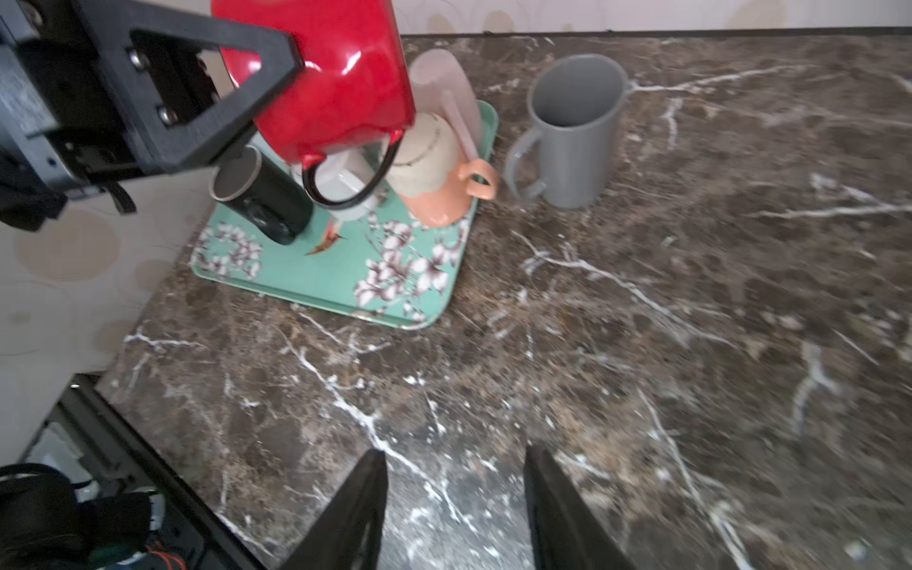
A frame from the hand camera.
So, the black mug @ (251,185) or the red mug @ (346,103), which would you say is farther from the gripper's fingertips?
the black mug

State whether the gripper appears to the left or right of the grey mug @ (574,99) in the photo.
left

Is the green tray @ (381,278) situated farther than 800 millimetres from the tips of the gripper's fingers, straight-line?
no

